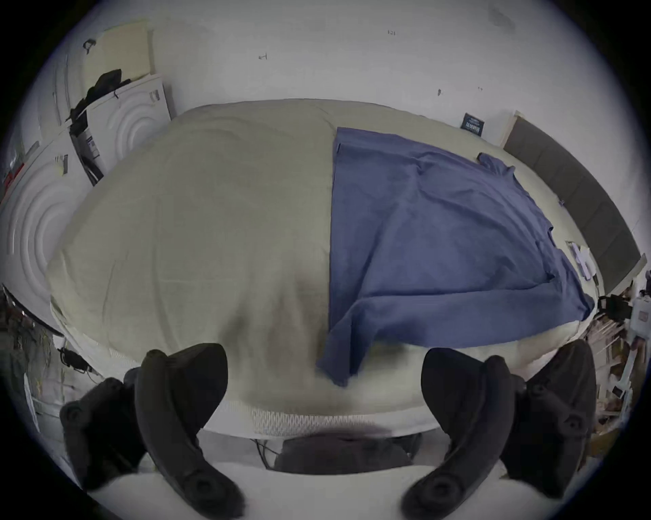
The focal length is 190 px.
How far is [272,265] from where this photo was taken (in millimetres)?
182

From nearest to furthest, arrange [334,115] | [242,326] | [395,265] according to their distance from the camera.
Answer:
1. [242,326]
2. [395,265]
3. [334,115]

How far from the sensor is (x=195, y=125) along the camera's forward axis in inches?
18.29

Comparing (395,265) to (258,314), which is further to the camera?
(395,265)

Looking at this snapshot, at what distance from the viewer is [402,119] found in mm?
596

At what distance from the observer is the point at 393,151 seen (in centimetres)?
32.7

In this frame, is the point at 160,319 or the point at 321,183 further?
the point at 321,183

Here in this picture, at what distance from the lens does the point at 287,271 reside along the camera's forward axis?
180 millimetres

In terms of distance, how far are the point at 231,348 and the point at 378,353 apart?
12.3 centimetres

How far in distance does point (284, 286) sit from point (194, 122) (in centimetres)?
80.7

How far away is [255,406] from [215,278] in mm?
123

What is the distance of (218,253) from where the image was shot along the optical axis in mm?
185

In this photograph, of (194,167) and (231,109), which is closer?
(194,167)

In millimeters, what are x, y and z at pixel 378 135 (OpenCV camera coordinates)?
(120, -286, 369)

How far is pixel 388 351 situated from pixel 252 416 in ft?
0.41

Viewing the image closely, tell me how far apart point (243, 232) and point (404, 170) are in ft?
0.89

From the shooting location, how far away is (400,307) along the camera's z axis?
0.15 m

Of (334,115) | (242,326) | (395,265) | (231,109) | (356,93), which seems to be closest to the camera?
(242,326)

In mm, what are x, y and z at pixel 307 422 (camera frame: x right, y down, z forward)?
(-14, 127, 115)

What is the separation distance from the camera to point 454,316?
147mm

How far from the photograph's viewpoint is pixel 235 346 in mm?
140

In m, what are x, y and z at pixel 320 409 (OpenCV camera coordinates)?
(-0.004, 0.117, 0.122)

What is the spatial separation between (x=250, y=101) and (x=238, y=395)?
118.7cm
